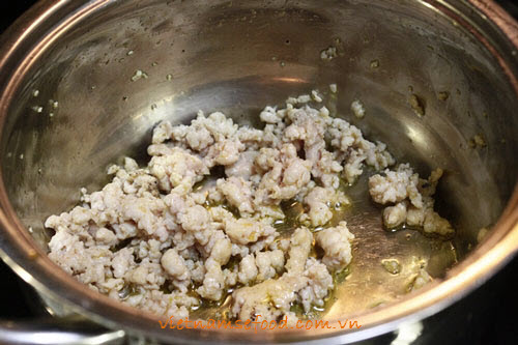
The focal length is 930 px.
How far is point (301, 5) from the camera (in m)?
0.369
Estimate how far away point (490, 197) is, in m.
0.335
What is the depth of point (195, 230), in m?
0.337
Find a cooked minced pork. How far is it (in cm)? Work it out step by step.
Location: (234, 213)
Edges: (51, 254), (439, 170)
Span in pixels = √((439 − 51)² + (254 − 170)²) = 397 px
Real span ≈ 15.0 cm
Depth = focal length × real span / span in pixels = 930 × 15.0 / 397 = 35.1 cm
